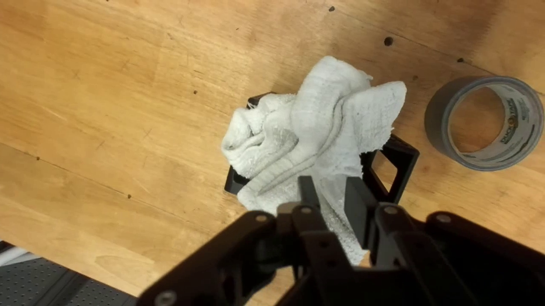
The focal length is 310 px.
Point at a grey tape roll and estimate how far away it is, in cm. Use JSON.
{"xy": [516, 123], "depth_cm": 32.3}
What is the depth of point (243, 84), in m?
0.366
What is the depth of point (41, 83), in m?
0.396
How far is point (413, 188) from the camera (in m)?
0.372
